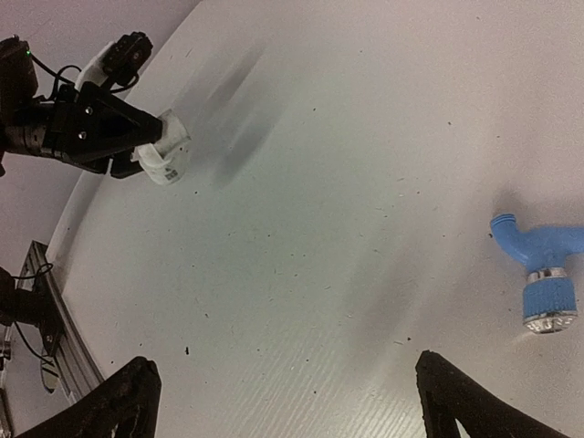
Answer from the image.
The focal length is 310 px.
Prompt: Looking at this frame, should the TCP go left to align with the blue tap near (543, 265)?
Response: No.

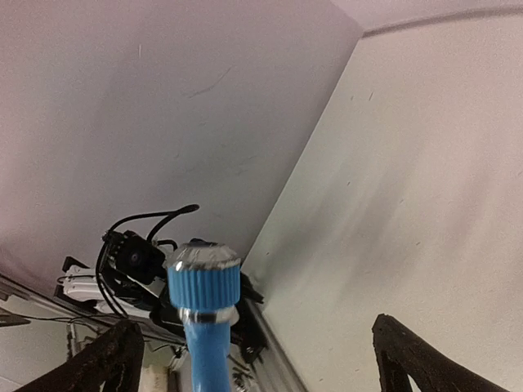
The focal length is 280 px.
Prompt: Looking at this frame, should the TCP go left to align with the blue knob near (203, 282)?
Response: Yes.

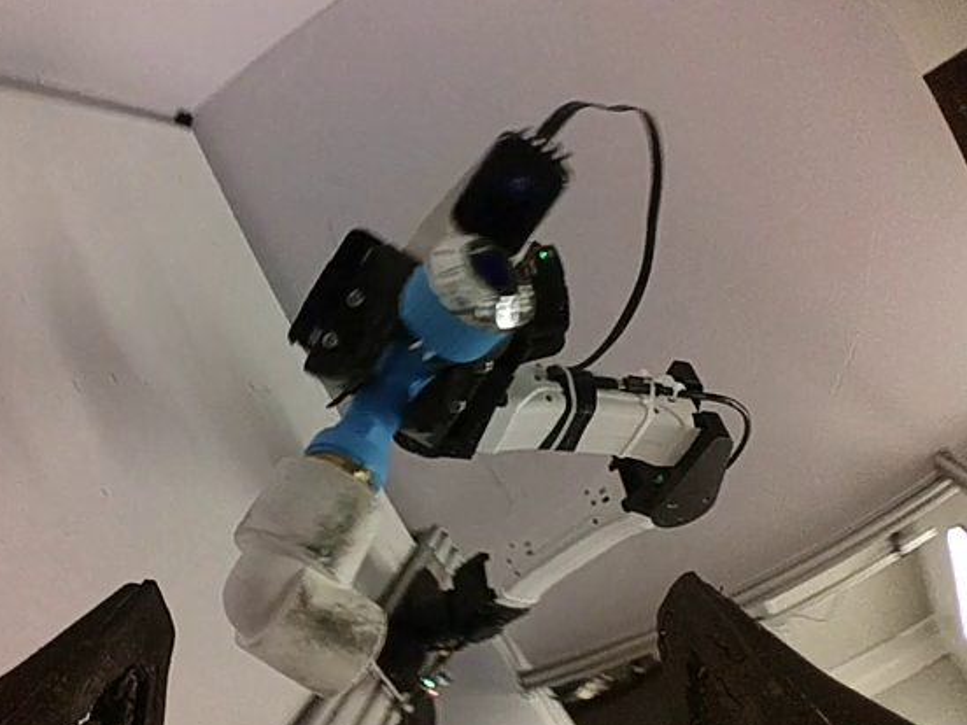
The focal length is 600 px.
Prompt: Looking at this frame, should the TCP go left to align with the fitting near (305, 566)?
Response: Yes.

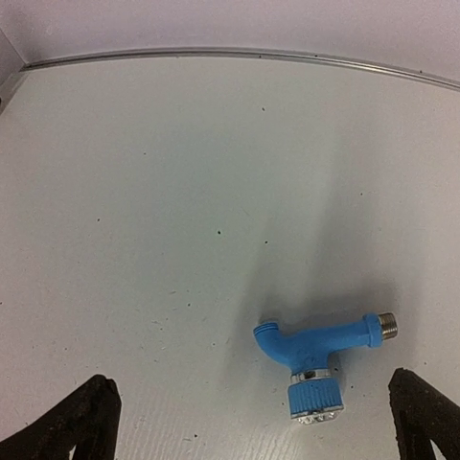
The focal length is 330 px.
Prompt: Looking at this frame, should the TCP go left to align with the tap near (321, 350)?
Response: No.

